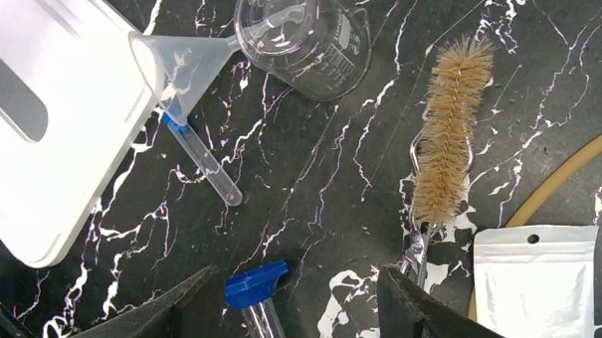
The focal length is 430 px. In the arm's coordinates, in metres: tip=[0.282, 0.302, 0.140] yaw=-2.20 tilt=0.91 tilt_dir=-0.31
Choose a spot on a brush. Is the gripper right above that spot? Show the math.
Brush: pixel (448, 131)
Going straight down, the gripper lands at: (381, 249)
Gap right in the image ≈ 0.042 m
Gap up in the image ≈ 0.063 m
Image right, in the arm's axes = (cos(yaw), sin(yaw)) = (cos(-2.20), sin(-2.20)) = (-0.589, -0.808)
Image up, in the arm's axes = (-sin(yaw), cos(yaw)) = (0.808, -0.589)
Move = gap right × image right + gap up × image up = 0.042 × (-0.589, -0.808) + 0.063 × (0.808, -0.589) = (0.026, -0.071) m
New position = tip + move = (0.282, 0.302) + (0.026, -0.071) = (0.308, 0.231) m
Distance to move = √(0.026² + (-0.071)²) = 0.076 m
Lined up (within 0.02 m)? 0.076 ≥ 0.02, so no
